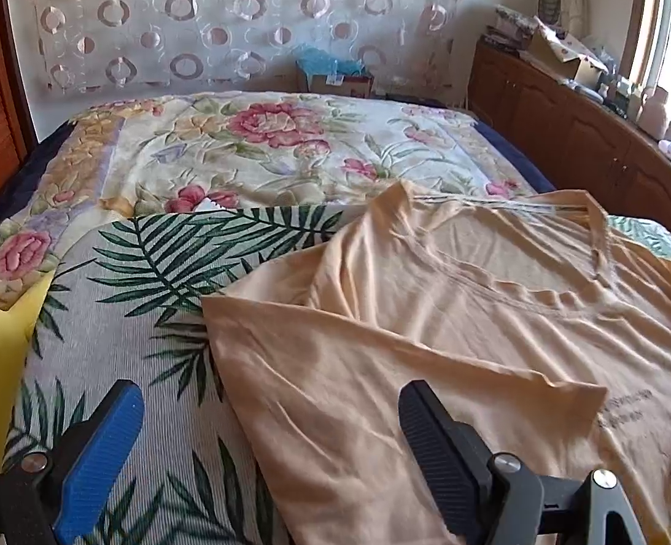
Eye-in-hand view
peach cotton T-shirt in view = Yes
the point at (179, 104) depth value = 99 cm
